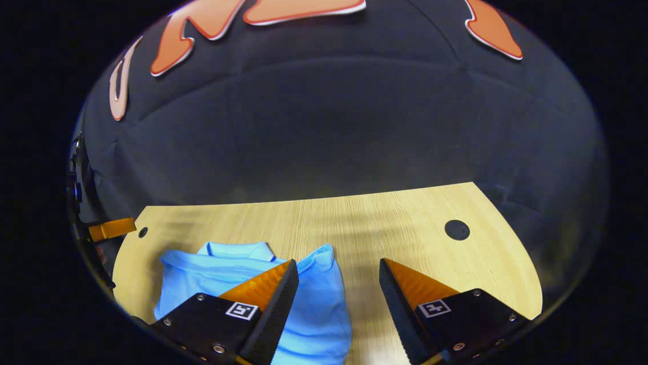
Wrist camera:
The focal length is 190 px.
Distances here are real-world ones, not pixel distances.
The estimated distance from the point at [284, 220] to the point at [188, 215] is 0.260 meters.
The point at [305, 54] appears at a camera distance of 0.170 meters.
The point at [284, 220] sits 0.313 meters from the camera.
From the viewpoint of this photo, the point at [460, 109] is 0.199 meters away.
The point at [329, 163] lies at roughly 0.291 meters from the camera.
